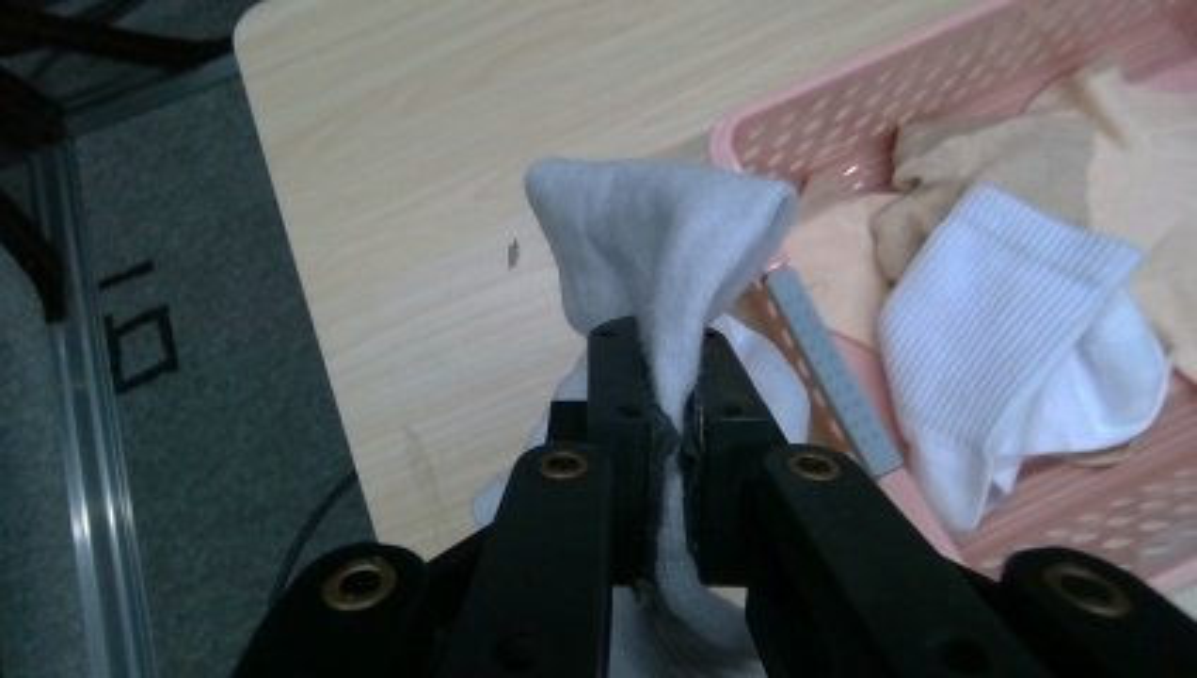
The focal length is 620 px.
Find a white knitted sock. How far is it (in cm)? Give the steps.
Pixel: (1009, 303)
Endpoints: (935, 236), (1077, 440)
Size in the image = sqrt((1077 - 935)^2 + (440 - 236)^2) = 249 px
True size: about 10.6 cm
Depth = focal length * true size / size in the image = 620 * 10.6 / 249 = 26.4 cm
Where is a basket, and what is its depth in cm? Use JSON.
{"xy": [969, 69], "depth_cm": 28.3}
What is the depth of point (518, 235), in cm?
32.5
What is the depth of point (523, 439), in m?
0.300
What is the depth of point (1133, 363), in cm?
25.7
